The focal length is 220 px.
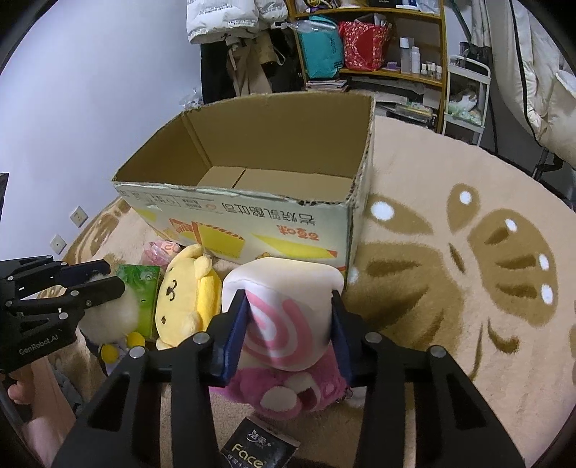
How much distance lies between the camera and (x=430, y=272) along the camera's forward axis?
0.561ft

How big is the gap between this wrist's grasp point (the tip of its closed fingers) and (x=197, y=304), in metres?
0.08

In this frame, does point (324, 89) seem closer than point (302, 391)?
No

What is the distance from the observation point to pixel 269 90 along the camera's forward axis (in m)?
0.95

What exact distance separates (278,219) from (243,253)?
0.244 feet

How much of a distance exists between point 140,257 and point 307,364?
0.26 m

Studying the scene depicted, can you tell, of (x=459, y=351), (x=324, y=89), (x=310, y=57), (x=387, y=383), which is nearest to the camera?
(x=387, y=383)

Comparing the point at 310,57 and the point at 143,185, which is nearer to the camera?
the point at 143,185

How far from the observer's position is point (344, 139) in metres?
0.21

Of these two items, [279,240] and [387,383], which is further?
[279,240]

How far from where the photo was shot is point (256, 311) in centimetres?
10.4

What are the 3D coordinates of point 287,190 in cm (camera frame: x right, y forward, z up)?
(0.0, 25.9, 5.7)

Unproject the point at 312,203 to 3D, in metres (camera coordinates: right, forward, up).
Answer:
(0.011, 0.099, 0.016)

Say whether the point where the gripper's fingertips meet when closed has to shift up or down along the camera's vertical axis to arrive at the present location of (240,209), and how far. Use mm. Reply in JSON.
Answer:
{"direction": "up", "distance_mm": 53}

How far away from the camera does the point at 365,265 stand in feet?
0.63

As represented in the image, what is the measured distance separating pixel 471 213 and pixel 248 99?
286 mm

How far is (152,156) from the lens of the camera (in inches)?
8.72

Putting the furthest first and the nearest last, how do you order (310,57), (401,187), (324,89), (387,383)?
(324,89)
(310,57)
(401,187)
(387,383)

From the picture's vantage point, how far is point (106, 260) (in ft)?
0.85

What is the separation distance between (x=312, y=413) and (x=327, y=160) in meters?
0.25

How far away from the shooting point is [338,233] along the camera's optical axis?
111mm

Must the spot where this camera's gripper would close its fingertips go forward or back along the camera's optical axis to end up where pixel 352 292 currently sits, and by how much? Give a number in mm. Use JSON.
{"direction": "forward", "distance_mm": 51}

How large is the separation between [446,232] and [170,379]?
0.830 ft

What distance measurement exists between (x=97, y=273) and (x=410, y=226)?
1.015ft

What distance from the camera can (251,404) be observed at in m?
0.10

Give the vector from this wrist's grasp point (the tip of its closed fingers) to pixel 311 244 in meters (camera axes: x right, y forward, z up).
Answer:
(0.013, 0.001, 0.033)

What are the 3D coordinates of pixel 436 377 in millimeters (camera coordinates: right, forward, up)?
(49, 50, -46)
